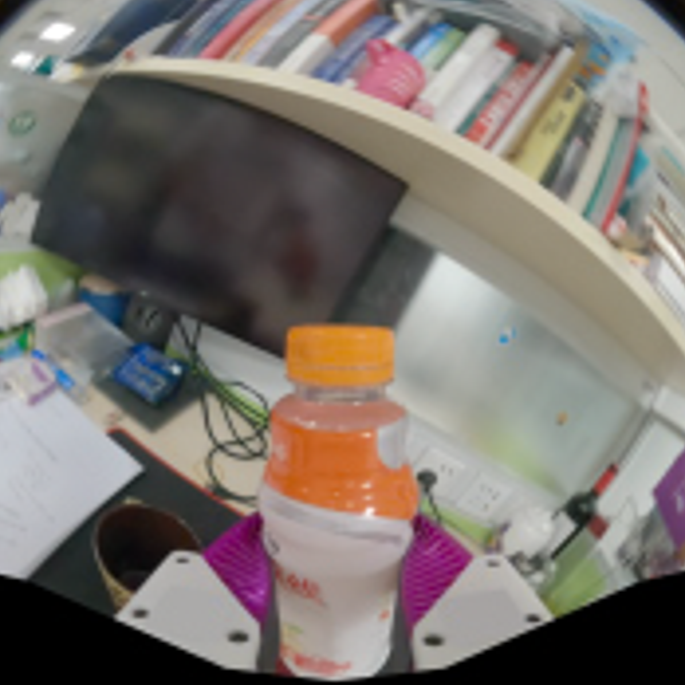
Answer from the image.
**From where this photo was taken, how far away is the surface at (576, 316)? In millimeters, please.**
500

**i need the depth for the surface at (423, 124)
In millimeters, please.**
284

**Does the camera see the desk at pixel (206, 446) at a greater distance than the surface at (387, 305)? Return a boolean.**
false

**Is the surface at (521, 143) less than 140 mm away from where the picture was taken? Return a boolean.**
false

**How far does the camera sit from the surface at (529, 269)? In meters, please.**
0.499

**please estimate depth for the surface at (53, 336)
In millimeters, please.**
374

